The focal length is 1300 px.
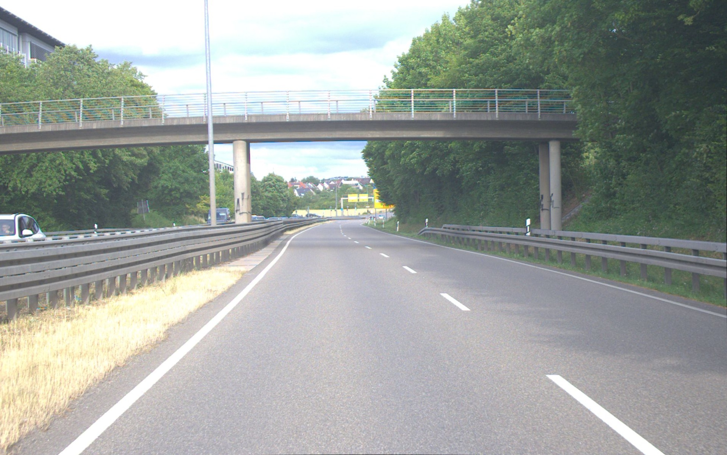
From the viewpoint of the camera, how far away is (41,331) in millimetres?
16651

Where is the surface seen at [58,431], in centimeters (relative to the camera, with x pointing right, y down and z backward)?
(-208, 143, -894)

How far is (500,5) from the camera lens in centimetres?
6710

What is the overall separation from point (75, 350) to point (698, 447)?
6838mm

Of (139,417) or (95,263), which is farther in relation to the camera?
(95,263)

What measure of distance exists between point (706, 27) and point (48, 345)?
985 inches

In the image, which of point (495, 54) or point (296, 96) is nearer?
point (296, 96)

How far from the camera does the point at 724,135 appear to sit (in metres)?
35.6

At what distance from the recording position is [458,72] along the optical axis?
75693mm

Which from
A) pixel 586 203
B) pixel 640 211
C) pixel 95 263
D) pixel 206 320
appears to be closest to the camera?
pixel 206 320

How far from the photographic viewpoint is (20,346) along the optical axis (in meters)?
14.5

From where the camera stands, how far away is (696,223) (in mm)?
38179

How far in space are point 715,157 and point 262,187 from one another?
28235 millimetres

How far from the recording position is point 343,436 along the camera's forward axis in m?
8.82

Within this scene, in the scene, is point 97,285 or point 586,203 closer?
point 97,285

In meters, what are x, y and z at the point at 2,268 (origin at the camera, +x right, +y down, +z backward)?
(-4.57, 0.57, -16.53)

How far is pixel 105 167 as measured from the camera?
7901 cm

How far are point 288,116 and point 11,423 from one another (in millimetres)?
47605

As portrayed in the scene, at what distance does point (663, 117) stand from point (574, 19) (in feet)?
27.7

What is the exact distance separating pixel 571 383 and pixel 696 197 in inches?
1168

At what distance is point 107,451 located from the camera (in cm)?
825

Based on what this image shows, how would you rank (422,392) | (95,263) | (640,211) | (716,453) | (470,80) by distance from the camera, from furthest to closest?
(470,80)
(640,211)
(95,263)
(422,392)
(716,453)

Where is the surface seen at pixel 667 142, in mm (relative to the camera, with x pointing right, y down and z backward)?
(10540, -2734, -44665)
